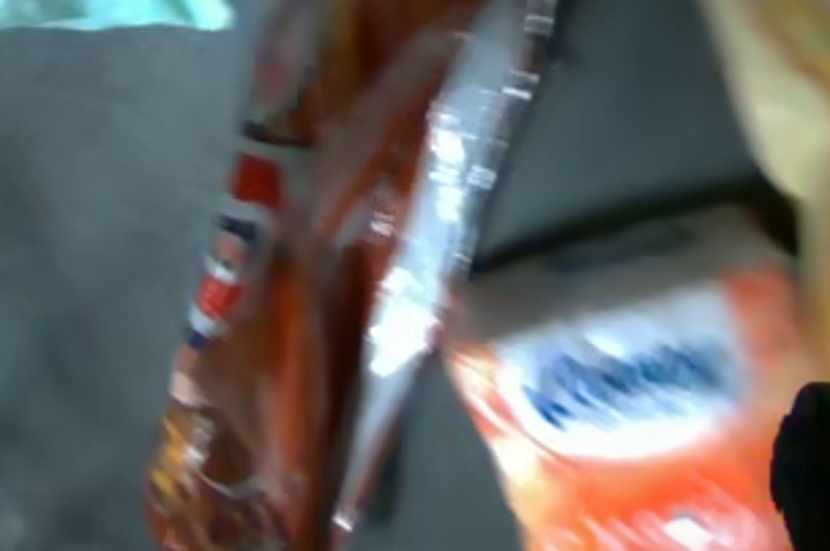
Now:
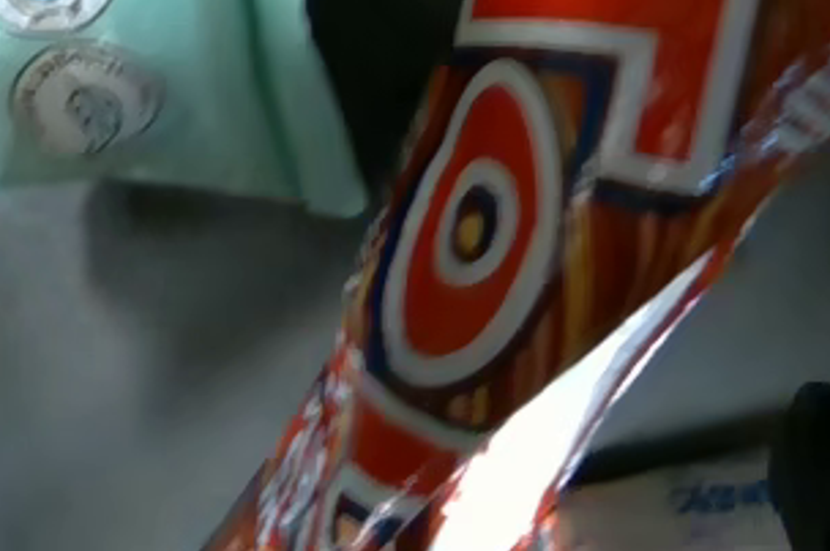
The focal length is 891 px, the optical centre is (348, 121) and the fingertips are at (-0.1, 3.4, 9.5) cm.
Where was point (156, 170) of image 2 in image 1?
[84, 3]
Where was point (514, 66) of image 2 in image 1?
out of view
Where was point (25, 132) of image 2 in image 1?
out of view
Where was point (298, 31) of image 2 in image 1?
out of view
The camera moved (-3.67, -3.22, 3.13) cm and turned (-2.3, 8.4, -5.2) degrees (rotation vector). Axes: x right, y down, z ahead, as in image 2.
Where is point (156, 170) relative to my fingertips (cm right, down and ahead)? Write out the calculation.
Match in image 1: (84, 3)
Lens distortion: small
Without the rotation = (84, 3) rotated by (2.3, -8.4, 5.2) degrees = (-53, -73)
Shift in y = -73 − 170 = -243 px
Pixels from centre = -73 − 121 = -194 px
Depth = (focal length × move down − pixels from centre × move ahead) / shift = (891 × (-3.22) − (-194) × 3.13) / (-243) = (-2869.02 − (-607.22)) / (-243) = -2261.8 / (-243) = 9.3 cm
Right of the camera = (x − centre x) × depth / focal length = (156 − 348) × 9.3 / 891 = -2.0 cm
Down from the camera = (y − centre y) × depth / focal length = (170 − 121) × 9.3 / 891 = 0.5 cm
From the fingertips = (right, down, depth) − fingertips = (-2.0, 0.5, 9.3) − (-0.1, 3.4, 9.5) = (-1.9, -2.9, -0.2) cm
Would closing now pinch that exact spot? no
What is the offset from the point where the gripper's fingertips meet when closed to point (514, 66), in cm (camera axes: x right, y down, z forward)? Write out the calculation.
Match in image 1: out of view, so can't triangulate
Estimated depth ≈ 8.2 cm
Right of the camera = (x − centre x) × depth / focal length = (514 − 348) × 8.2 / 891 = 1.5 cm
Down from the camera = (y − centre y) × depth / focal length = (66 − 121) × 8.2 / 891 = -0.5 cm
From the fingertips = (right, down, depth) − fingertips = (1.5, -0.5, 8.2) − (-0.1, 3.4, 9.5) = (1.6, -3.9, -1.3) cm
Would closing now pinch that exact spot? no
